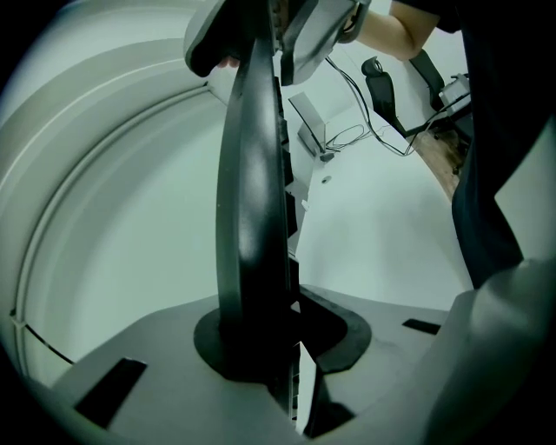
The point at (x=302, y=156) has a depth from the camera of 940 mm.
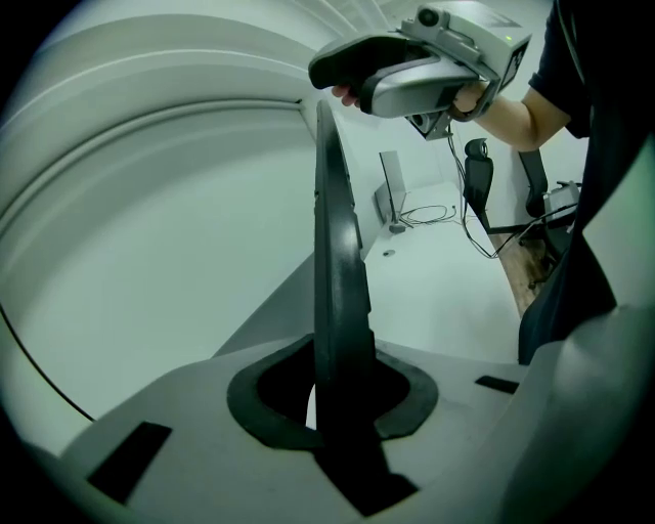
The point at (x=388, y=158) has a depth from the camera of 799 mm.
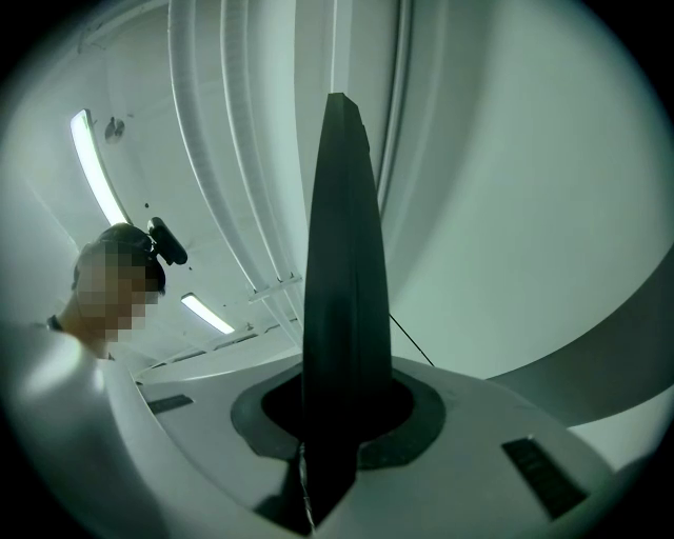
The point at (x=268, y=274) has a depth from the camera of 1111 mm.
